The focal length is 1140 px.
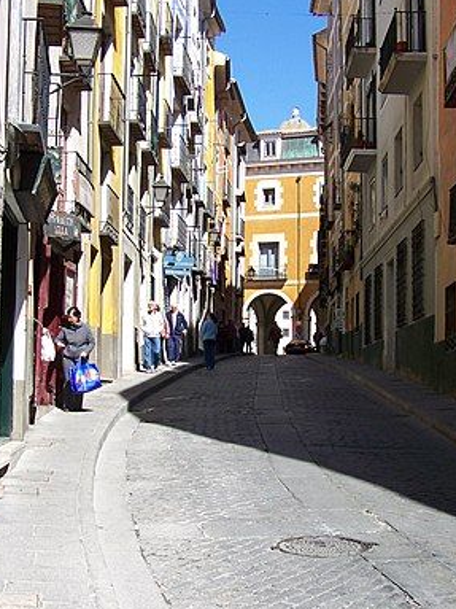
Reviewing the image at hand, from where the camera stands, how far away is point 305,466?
11797 mm

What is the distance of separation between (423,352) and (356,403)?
141 inches

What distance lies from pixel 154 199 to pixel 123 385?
1106 cm

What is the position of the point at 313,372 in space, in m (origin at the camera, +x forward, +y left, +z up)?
(28.30, -2.12, -1.69)

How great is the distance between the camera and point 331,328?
49.2m

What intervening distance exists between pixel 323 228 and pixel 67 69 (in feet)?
143

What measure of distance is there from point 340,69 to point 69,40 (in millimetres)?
30124

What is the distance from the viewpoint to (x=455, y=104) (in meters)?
19.4

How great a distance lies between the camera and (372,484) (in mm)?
10842

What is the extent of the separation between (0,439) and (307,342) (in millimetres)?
53399

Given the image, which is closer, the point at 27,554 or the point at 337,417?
the point at 27,554

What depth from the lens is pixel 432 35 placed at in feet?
74.6

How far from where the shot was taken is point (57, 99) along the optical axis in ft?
54.8

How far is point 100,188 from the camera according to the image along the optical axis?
22.3m

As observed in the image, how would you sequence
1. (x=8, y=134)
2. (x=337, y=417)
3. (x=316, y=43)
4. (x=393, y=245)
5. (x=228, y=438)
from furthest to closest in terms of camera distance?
1. (x=316, y=43)
2. (x=393, y=245)
3. (x=337, y=417)
4. (x=228, y=438)
5. (x=8, y=134)

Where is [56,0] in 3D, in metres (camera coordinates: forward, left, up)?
(14.27, 2.14, 3.78)

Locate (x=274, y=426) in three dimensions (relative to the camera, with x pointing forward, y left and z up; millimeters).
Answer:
(15361, -619, -1642)

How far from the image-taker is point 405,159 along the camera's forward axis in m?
26.1

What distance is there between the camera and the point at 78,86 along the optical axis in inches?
710

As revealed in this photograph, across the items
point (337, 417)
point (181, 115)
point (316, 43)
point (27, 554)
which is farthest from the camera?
point (316, 43)

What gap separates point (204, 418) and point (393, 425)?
2689 millimetres

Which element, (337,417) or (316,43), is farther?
(316,43)

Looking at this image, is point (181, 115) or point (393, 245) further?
point (181, 115)
